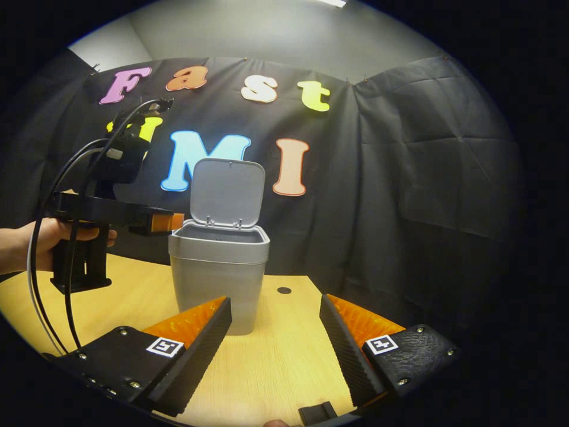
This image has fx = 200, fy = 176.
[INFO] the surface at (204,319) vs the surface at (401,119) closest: The surface at (204,319)
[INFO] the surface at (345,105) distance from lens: 0.916 m
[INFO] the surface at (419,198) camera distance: 0.656 m
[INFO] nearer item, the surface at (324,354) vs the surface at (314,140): The surface at (324,354)
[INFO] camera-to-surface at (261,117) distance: 0.797 m
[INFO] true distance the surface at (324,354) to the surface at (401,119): 1.123 m
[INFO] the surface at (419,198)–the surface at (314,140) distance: 0.590 m
